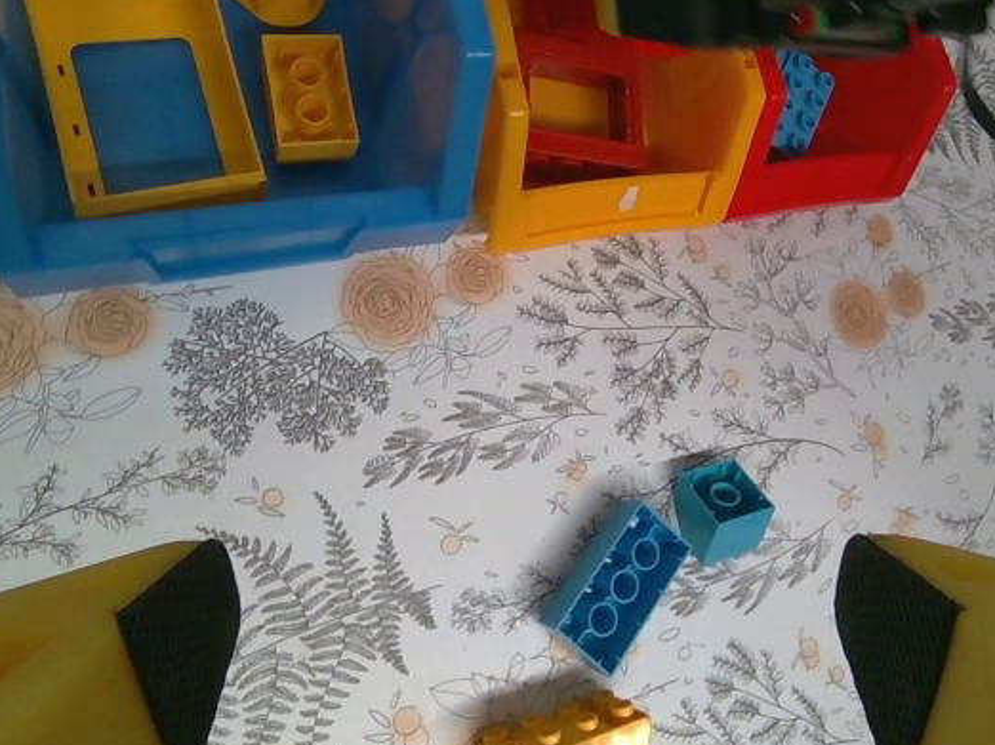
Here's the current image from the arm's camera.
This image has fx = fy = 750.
- Suppose a pointer is wrongly resting on the studded blue brick at pixel (801, 94) instead of the small yellow brick at pixel (309, 98). To fix it, should it slide left or right in the picture?
= left
- To slide the studded blue brick at pixel (801, 94) toward the small yellow brick at pixel (309, 98), which way should I push it, left or right, from the camera's view?
= left
